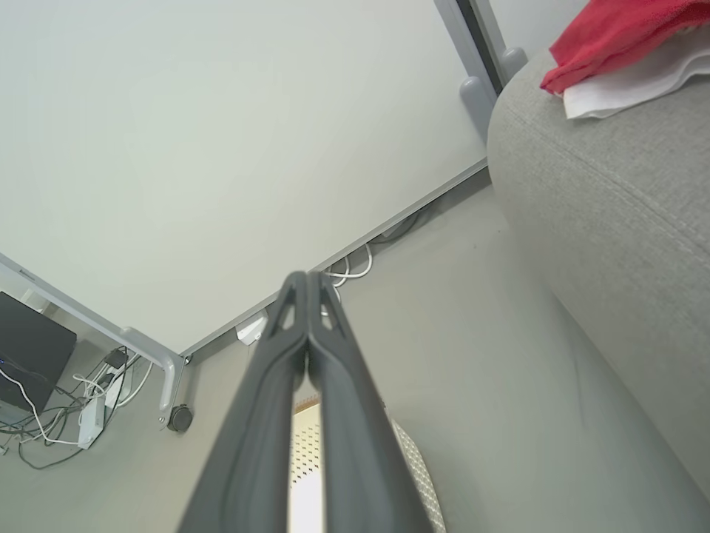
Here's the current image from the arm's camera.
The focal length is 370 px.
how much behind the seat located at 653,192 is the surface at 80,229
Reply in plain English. The depth of the surface at 80,229 exceeds that of the seat located at 653,192 by 17.8 inches.
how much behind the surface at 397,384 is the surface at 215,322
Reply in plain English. The depth of the surface at 215,322 exceeds that of the surface at 397,384 by 10.6 inches.
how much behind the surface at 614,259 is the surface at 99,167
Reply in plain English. The depth of the surface at 99,167 exceeds that of the surface at 614,259 by 14.1 inches.
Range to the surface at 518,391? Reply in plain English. From where the picture was taken, the surface at 518,391 is about 21.2 inches away.
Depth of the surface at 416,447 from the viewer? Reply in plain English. As far as I can tell, the surface at 416,447 is 21.9 inches from the camera.
